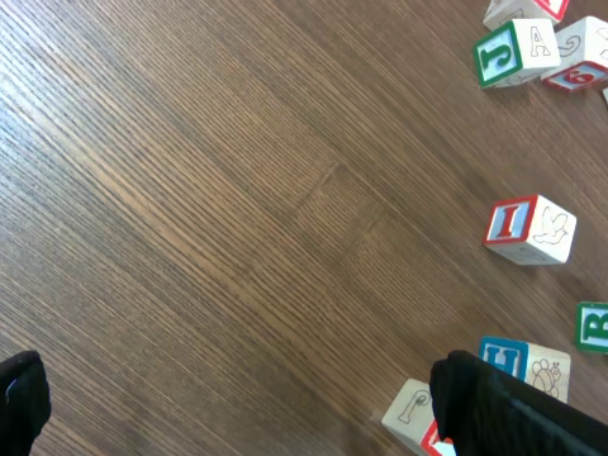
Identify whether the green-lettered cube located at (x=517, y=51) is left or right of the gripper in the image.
Right.
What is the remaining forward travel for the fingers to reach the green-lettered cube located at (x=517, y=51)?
0.185 m.
